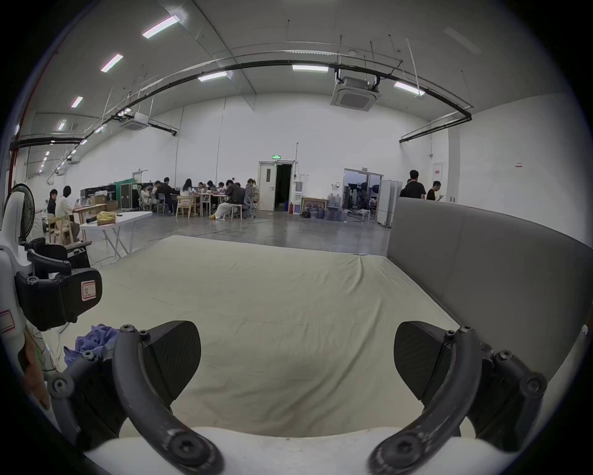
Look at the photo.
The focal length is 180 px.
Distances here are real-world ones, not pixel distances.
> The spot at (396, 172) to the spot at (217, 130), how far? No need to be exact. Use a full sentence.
The spot at (217, 130) lies at a distance from the spot at (396, 172) of about 8.0 m.
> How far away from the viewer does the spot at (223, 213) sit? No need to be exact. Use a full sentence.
The spot at (223, 213) appears at a camera distance of 4.8 m.
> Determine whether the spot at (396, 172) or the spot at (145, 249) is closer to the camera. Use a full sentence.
Between the spot at (396, 172) and the spot at (145, 249), the lens is nearest to the spot at (145, 249).
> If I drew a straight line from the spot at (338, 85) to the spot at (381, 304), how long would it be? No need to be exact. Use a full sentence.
The spot at (381, 304) lies at a distance from the spot at (338, 85) of about 4.1 m.
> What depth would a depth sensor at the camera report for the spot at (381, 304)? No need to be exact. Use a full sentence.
The distance between the lens and the spot at (381, 304) is 0.7 m.
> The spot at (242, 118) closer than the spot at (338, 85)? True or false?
false
